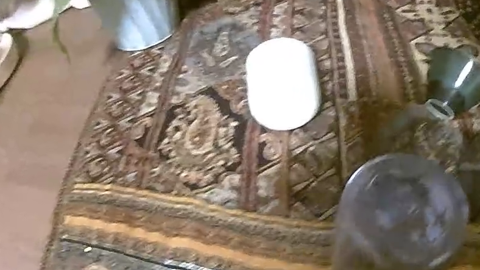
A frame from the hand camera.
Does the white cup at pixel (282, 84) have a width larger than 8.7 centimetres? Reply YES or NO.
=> NO
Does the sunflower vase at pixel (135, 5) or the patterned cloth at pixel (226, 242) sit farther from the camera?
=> The sunflower vase
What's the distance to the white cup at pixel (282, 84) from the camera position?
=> 32.6 centimetres
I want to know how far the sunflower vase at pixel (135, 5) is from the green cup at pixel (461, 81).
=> 37.0 centimetres
